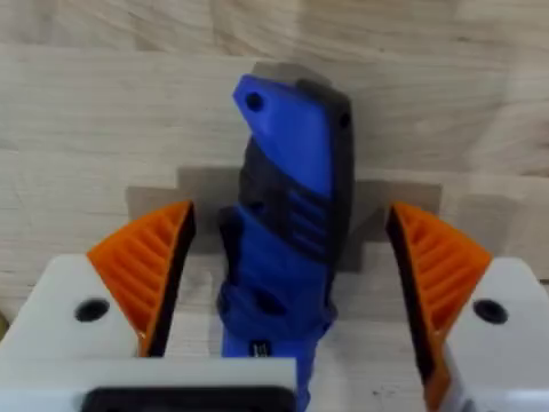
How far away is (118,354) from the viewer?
5.09 inches

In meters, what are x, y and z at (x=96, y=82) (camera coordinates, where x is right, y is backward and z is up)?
(-0.078, -0.184, 0.054)

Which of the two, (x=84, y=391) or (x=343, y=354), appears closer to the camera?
(x=84, y=391)

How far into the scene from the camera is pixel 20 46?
0.178 meters

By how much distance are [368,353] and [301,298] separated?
94mm

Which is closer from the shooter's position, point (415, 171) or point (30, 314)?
point (30, 314)

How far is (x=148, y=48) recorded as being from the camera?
0.178 m

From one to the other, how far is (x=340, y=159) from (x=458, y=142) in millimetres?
68

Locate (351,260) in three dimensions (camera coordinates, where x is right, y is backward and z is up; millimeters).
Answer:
(41, -223, -29)

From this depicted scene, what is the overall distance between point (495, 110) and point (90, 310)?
0.617 feet

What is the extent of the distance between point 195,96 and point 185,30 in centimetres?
2.8

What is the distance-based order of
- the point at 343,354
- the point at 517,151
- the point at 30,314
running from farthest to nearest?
the point at 343,354, the point at 517,151, the point at 30,314

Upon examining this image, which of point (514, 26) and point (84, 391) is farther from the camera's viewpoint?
point (514, 26)

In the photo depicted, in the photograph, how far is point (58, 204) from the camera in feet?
0.690

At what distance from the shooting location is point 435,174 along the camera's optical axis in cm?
20.2

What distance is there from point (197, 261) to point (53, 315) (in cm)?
8.7

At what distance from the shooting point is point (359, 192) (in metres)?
0.206

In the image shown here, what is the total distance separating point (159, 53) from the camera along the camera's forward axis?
179 mm

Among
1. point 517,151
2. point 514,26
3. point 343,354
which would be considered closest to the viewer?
point 514,26

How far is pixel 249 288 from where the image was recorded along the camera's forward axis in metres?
0.185

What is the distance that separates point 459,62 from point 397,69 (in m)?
0.027

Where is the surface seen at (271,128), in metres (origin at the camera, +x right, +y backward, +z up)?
(-0.001, -0.157, 0.029)

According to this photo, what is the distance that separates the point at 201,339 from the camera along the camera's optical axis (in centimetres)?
24.8
